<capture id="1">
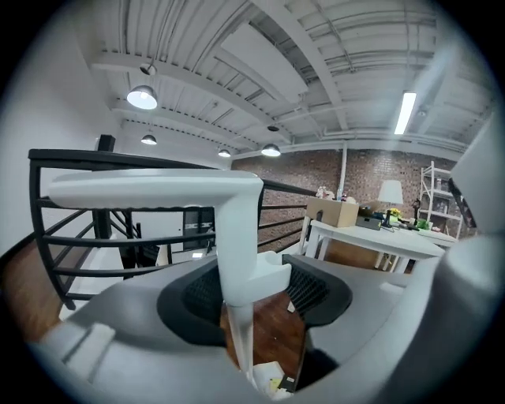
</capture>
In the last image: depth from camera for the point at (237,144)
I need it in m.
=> About 5.54 m
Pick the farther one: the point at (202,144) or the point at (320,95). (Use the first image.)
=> The point at (202,144)
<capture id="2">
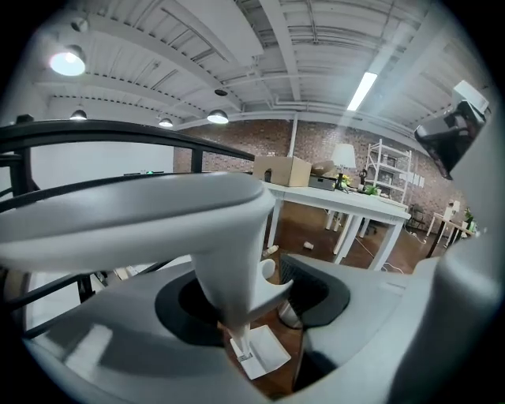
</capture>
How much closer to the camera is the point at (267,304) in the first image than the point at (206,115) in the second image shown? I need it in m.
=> 3.50 m
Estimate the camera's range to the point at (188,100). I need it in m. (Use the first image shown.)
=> About 2.43 m
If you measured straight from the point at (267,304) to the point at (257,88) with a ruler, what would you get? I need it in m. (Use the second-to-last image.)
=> About 3.42 m
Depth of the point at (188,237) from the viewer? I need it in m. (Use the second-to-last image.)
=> About 0.64 m
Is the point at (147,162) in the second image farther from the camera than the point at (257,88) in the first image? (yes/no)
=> Yes
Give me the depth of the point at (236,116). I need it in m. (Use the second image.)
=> About 3.64 m
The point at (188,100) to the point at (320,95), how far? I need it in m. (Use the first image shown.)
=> About 3.21 m
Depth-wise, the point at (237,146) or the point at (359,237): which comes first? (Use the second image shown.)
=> The point at (359,237)
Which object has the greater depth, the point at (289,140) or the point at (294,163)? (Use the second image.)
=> The point at (289,140)
